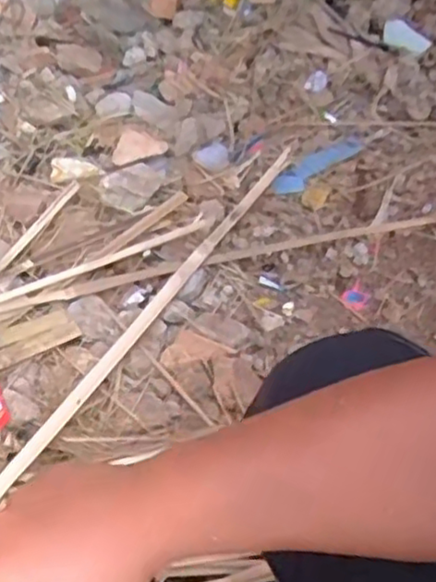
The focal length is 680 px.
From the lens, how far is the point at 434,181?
113.4 cm

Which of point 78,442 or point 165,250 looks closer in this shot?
point 78,442

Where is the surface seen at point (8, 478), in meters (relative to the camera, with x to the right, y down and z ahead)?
(-0.249, 0.224, 0.778)

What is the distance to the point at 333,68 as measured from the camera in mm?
1225

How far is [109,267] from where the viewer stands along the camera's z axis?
0.978 meters

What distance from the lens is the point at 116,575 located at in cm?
33.4

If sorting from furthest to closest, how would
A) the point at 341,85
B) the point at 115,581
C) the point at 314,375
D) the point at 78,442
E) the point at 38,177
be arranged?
1. the point at 341,85
2. the point at 38,177
3. the point at 78,442
4. the point at 314,375
5. the point at 115,581

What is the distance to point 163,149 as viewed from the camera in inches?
44.21

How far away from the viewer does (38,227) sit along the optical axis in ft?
3.351

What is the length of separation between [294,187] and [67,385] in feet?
1.576

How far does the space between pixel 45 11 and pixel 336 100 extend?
0.614m

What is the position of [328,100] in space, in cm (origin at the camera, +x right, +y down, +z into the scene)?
(18.3, -32.1, 120.3)

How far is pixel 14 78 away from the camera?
4.018ft

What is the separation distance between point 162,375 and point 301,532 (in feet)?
1.854

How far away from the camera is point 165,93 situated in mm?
1211

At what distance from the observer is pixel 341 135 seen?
46.28 inches

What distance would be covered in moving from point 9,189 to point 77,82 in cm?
26.4

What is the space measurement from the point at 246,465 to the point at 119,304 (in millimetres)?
645

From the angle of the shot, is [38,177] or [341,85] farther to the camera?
[341,85]

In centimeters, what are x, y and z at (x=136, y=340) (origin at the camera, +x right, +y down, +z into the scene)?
(-11.1, 6.7, 91.1)

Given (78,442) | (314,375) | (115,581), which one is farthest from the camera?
(78,442)

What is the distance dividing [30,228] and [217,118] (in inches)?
14.19

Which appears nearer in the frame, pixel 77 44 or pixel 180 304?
pixel 180 304
